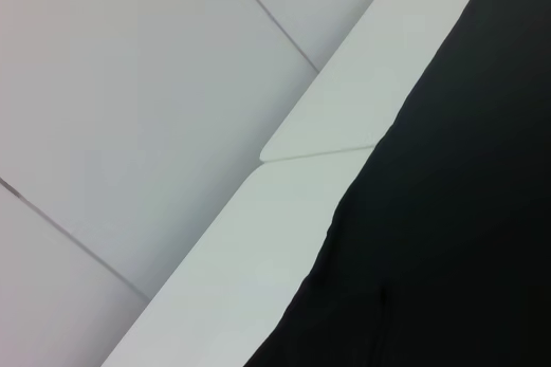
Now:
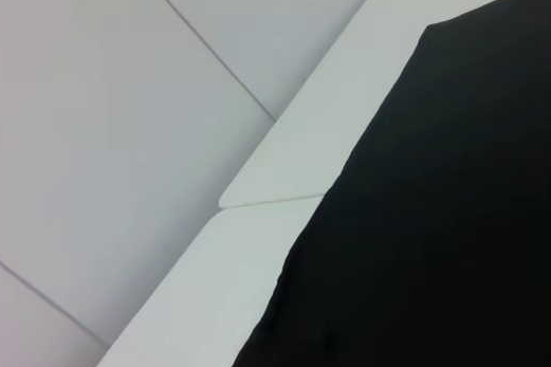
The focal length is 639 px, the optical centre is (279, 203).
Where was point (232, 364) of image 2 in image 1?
[281, 317]
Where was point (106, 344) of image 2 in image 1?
[146, 297]
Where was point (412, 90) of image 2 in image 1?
[473, 34]
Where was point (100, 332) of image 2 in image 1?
[140, 285]
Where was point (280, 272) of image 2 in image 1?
[330, 224]
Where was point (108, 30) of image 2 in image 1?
out of view
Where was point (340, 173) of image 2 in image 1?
[392, 123]
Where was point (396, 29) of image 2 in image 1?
out of view
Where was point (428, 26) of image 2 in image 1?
out of view
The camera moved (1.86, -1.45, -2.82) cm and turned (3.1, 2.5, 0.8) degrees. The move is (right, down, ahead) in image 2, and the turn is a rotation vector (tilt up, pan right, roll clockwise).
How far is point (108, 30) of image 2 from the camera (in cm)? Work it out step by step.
In image 1: out of view, so can't triangulate
Estimated depth: about 81.9 cm
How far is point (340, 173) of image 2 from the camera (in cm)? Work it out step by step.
In image 1: (392, 123)
Lens distortion: small
With the camera's turn undone = (392, 123) rotated by (-3.1, -2.5, -0.8) degrees = (362, 157)
Shift in x = 362 - 340 = 22 px
Pixels from centre = 362 - 279 = 83 px
Depth = (focal length * move right - pixels from centre * move ahead) / shift = (639 * 1.86 - 83 * (-2.82)) / 22 = (1188.54 - (-234.06)) / 22 = 1422.6 / 22 = 64.7 cm
